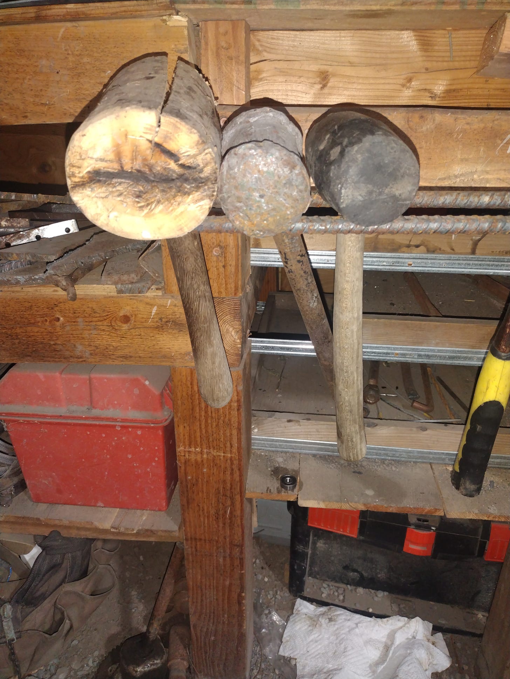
Along the viewing direction, how far away is the surface at column 183, row 12? (in inches)
Answer: 20.2 inches
What's the camera's distance to the wooden mallet at column 362, row 199? (in inches)
Answer: 16.5 inches
For this image, determine the depth of the surface at column 126, row 150. (in inches)
Answer: 15.4 inches
Let me know the depth of the surface at column 293, row 62. (in inches)
Answer: 23.2 inches
Can you estimate how far the wooden mallet at column 362, row 199 is from the surface at column 126, row 150? (in inches)
Answer: 7.9 inches
Could you estimate how far the surface at column 240, row 202 is from the camera? (in inches)
Answer: 16.3 inches
Next, the distance between the surface at column 240, row 202 and the surface at column 183, row 12. (in inches)
Answer: 10.1 inches
